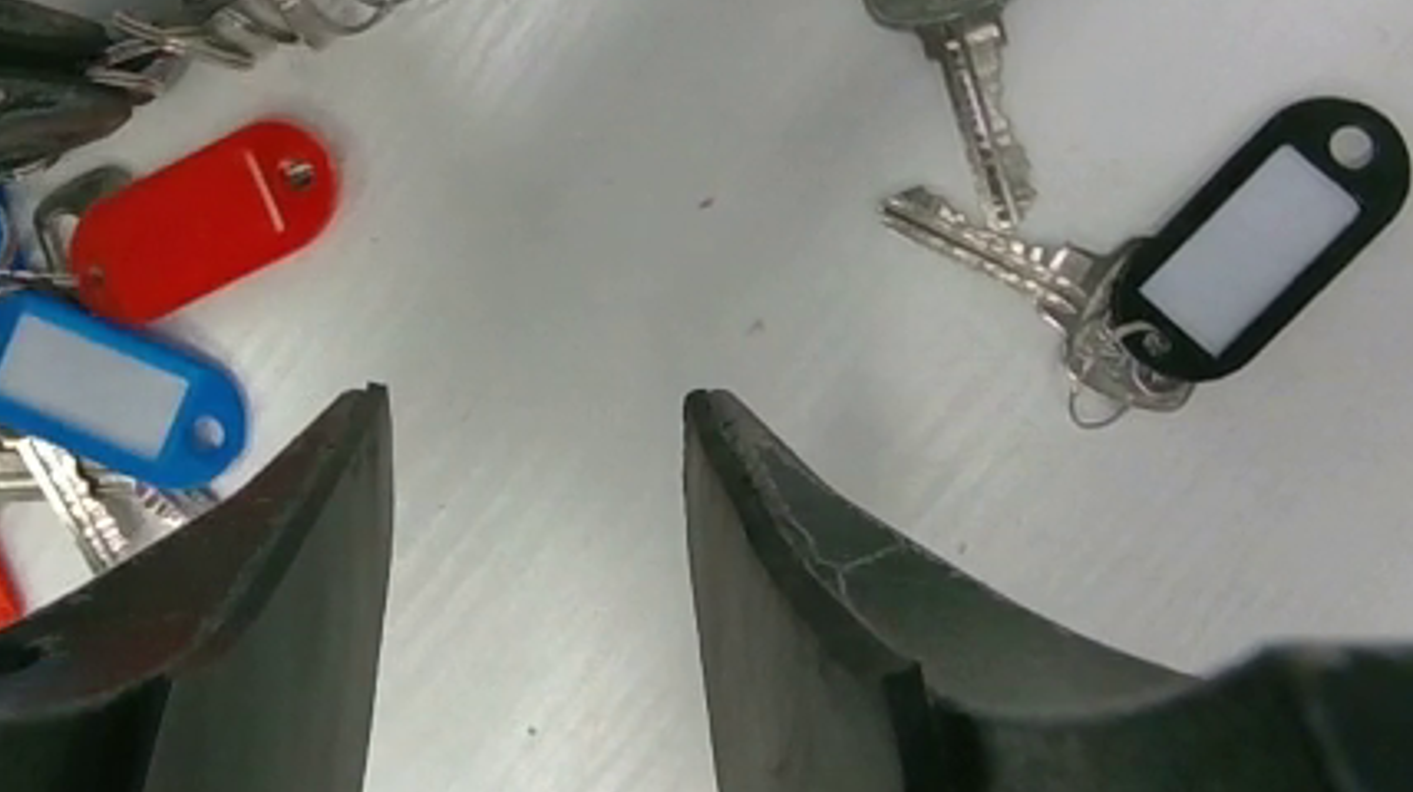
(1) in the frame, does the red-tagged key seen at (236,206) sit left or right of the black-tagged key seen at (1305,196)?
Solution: left
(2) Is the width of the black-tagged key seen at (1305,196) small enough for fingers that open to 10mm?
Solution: no
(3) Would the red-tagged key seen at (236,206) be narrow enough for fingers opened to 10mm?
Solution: no
